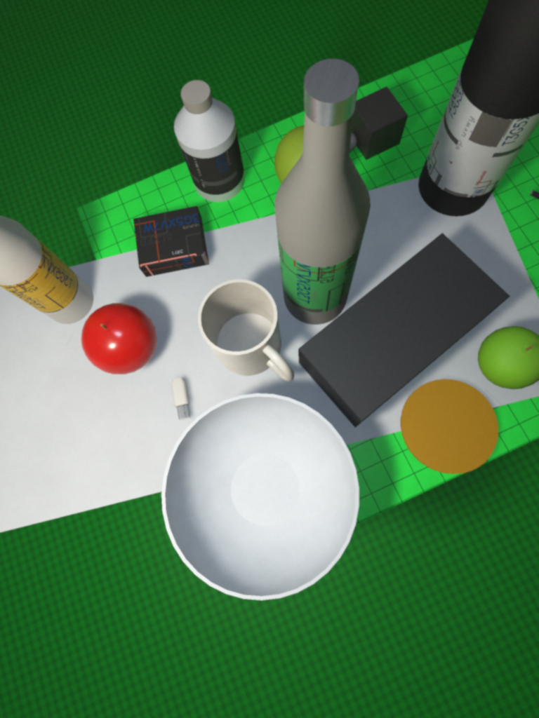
> Is the bowl at pixel (260,496) in excess of 0.2 metres from the lens?
A) No
B) Yes
B
> Is the point at (253,405) more remote from the camera than the mug at pixel (243,328)?
A) No
B) Yes
A
> How far into the scene is the coaster at pixel (449,426), counting from the camera?
A) 0.968 metres
B) 0.242 metres
C) 0.484 metres
D) 0.121 metres
C
